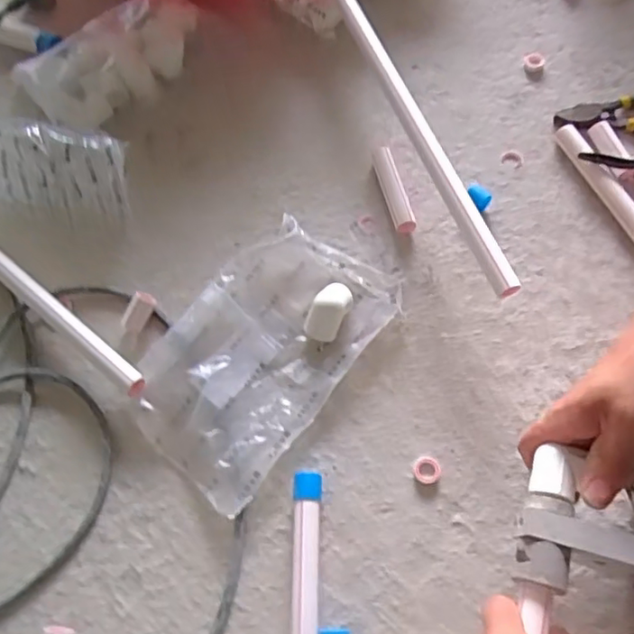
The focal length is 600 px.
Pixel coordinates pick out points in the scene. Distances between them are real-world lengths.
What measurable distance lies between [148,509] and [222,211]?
11.58 inches

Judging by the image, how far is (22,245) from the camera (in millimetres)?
595

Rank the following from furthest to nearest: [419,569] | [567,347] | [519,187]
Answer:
[519,187] → [567,347] → [419,569]

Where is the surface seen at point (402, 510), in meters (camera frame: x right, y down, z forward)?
(0.069, 0.156, 0.486)

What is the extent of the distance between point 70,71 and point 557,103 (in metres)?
0.53

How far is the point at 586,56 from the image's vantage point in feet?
2.21

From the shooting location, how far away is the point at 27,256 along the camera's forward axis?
58.7 cm

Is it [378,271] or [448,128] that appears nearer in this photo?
[378,271]

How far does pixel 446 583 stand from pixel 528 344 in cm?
21.5

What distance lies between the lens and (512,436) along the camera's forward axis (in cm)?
50.4

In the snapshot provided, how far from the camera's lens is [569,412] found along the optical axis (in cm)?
40.6

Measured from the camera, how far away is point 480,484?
1.609 ft

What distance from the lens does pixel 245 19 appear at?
684mm

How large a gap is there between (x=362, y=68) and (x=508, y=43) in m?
0.17

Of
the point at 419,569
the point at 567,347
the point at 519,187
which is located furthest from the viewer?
the point at 519,187

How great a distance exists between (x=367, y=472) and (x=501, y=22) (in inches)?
21.30

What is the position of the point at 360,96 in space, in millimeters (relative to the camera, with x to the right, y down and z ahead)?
(47, -242, 660)

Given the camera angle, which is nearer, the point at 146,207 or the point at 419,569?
the point at 419,569

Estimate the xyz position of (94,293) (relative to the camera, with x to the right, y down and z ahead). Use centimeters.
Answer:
(-21.3, -2.2, 57.6)

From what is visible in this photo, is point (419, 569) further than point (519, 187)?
No

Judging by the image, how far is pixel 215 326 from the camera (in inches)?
21.43

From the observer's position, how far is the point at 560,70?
2.184 ft

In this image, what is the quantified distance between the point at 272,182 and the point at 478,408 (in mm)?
302
